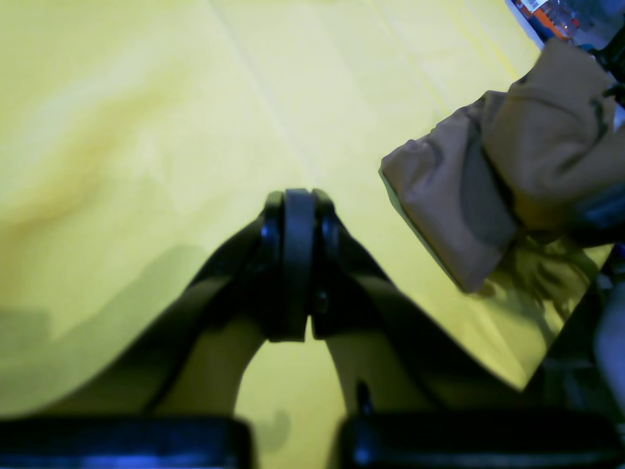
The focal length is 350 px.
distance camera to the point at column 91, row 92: 7.6 in
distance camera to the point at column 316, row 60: 11.8 in
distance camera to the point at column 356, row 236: 9.8 in
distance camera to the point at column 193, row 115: 8.7 in
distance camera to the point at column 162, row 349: 2.3 in
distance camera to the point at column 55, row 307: 5.9 in
